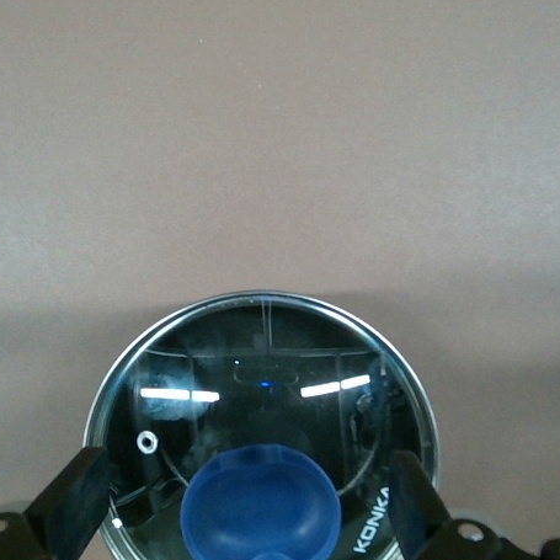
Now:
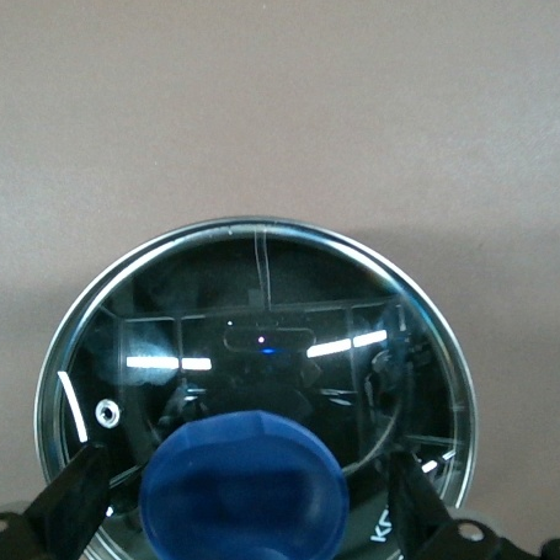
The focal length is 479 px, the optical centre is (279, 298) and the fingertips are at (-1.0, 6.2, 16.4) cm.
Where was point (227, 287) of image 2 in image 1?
[235, 333]
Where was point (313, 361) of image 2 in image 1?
[308, 400]
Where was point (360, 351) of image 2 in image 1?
[347, 393]
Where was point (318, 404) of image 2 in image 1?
[312, 437]
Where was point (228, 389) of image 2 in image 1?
[243, 424]
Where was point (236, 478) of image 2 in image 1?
[253, 497]
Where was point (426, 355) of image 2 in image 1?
[401, 399]
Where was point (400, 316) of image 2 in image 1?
[381, 365]
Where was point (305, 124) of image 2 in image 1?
[305, 203]
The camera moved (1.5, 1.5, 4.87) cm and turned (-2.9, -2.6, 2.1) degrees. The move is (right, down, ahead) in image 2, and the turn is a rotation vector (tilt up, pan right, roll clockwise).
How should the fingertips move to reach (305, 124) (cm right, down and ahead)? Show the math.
In image 1: (305, 203)
Lens distortion: small
Without the rotation = (305, 203) rotated by (2.9, 2.6, -2.1) degrees = (323, 176)
Disparity in y = 176 - 124 = 52 px
Pixels from centre = 176 - 298 = -122 px
Depth = (focal length · move down - pixels from centre · move ahead) / disparity = (479 · 1.5 - (-122) · 4.87) / 52 = (718.5 - (-594.14)) / 52 = 1312.64 / 52 = 25.2 cm
Right of the camera = (x - centre x) · depth / focal length = (305 - 279) · 25.2 / 479 = 1.4 cm
Down from the camera = (y - centre y) · depth / focal length = (124 - 298) · 25.2 / 479 = -9.2 cm
From the fingertips = (right, down, depth) - fingertips = (1.4, -9.2, 25.2) - (-1.0, 6.2, 16.4) = (2.4, -15.4, 8.8) cm
Would closing now pinch that exact spot? no
